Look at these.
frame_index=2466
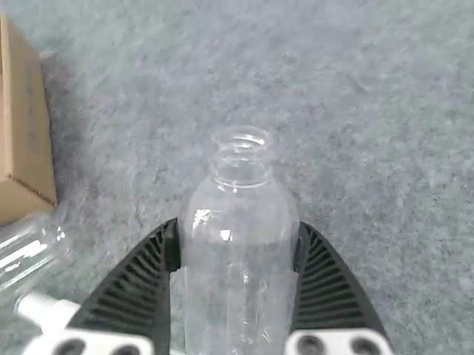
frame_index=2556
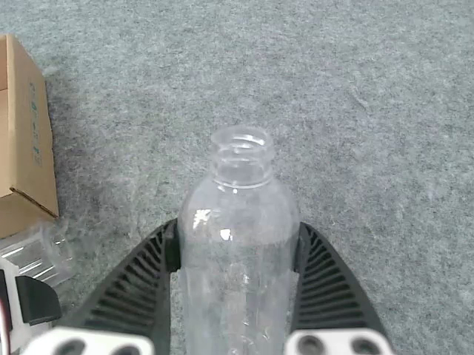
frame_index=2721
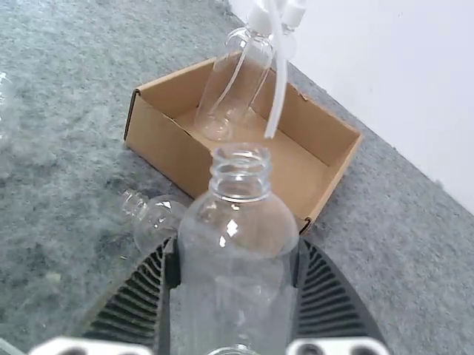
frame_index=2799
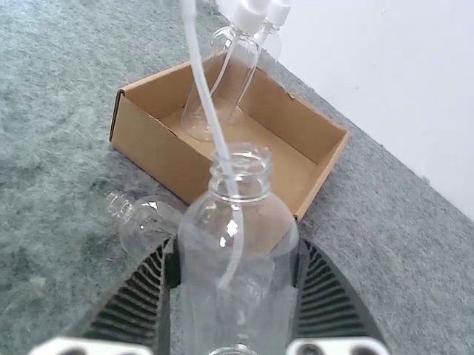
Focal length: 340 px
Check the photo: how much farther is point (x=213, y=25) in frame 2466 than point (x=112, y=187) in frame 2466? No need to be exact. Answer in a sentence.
Seen from the camera, point (x=213, y=25) in frame 2466 lies further off than point (x=112, y=187) in frame 2466 by about 60 mm.
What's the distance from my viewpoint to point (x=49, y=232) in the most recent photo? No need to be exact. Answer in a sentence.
The depth of point (x=49, y=232) in the most recent photo is 201 mm.
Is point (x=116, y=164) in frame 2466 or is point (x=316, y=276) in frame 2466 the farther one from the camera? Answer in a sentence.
Ranking point (x=116, y=164) in frame 2466 and point (x=316, y=276) in frame 2466 by depth, the farther comes out as point (x=116, y=164) in frame 2466.
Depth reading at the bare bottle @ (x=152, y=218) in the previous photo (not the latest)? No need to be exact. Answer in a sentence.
Looking through the camera, the bare bottle @ (x=152, y=218) in the previous photo (not the latest) is about 207 mm away.
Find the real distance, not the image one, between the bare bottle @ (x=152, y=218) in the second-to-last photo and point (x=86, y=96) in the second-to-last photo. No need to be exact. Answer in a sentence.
Taking depth into account, the bare bottle @ (x=152, y=218) in the second-to-last photo and point (x=86, y=96) in the second-to-last photo are 128 mm apart.
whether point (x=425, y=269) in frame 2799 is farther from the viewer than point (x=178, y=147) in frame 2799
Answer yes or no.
yes
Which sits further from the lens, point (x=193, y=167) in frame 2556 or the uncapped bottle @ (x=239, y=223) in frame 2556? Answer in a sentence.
In terms of distance to the camera, between the uncapped bottle @ (x=239, y=223) in frame 2556 and point (x=193, y=167) in frame 2556 the larger belongs to point (x=193, y=167) in frame 2556.
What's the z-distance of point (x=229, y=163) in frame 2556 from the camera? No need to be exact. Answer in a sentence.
In camera coordinates, point (x=229, y=163) in frame 2556 has a depth of 121 mm.
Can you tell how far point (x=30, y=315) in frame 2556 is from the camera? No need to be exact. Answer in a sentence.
The distance from the camera to point (x=30, y=315) in frame 2556 is 171 mm.
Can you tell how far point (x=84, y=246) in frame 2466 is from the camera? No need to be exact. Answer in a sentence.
Relative to the camera, point (x=84, y=246) in frame 2466 sits at a depth of 227 mm.
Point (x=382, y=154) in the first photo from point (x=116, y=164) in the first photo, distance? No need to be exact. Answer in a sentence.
Measured point to point, point (x=382, y=154) in the first photo and point (x=116, y=164) in the first photo are 197 mm apart.
